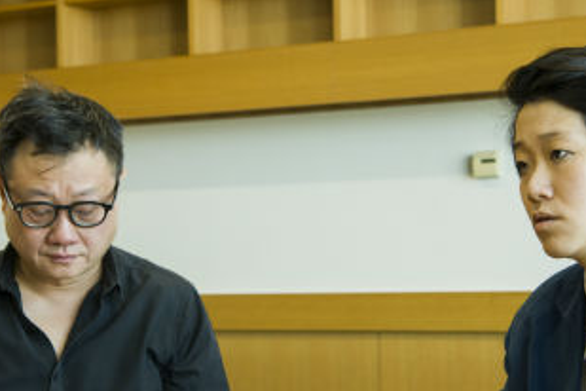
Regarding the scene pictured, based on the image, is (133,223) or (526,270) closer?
(526,270)

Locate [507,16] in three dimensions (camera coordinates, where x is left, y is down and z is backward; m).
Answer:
(-0.76, -0.64, -4.00)

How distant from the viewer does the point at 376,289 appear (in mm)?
4328

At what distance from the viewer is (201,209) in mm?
4689

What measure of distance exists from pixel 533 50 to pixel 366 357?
1.29 m

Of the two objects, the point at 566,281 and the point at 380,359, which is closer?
the point at 566,281

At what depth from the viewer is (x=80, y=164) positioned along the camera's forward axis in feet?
6.95

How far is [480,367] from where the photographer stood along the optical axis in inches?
159

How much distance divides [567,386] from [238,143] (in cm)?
306

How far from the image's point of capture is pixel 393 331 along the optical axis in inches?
166

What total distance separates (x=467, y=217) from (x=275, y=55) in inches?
37.5

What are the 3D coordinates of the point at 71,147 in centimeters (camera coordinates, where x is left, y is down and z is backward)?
(41, -9, -211)

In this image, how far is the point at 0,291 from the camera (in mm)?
2203

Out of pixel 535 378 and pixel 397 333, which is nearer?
pixel 535 378

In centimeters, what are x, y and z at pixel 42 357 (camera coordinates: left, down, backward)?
(47, 31, -215)

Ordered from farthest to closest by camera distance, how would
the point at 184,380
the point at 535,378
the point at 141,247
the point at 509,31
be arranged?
the point at 141,247 → the point at 509,31 → the point at 184,380 → the point at 535,378

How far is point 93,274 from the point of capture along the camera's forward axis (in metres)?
2.24

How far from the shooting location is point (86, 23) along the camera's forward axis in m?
4.92

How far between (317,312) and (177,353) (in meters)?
2.18

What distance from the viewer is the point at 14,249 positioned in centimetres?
224

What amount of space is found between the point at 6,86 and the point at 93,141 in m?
2.84

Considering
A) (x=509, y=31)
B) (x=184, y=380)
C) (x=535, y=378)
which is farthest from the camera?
(x=509, y=31)

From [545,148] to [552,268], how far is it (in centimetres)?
240
